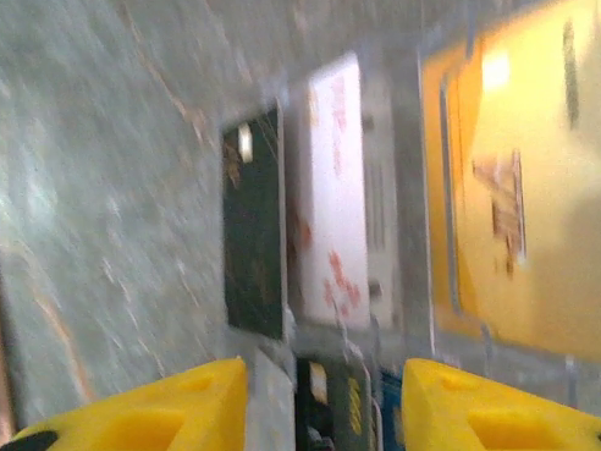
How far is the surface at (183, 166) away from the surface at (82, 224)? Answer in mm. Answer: I get 50 mm.
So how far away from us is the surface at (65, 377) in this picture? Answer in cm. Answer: I'd say 21.0 cm.
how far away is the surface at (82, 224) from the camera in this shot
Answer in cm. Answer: It's roughly 21.2 cm from the lens.
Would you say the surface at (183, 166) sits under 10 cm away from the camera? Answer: Nope
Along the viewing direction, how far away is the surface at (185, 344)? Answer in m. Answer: It's about 0.213 m away.
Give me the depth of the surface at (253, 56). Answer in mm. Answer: It's roughly 218 mm from the lens.
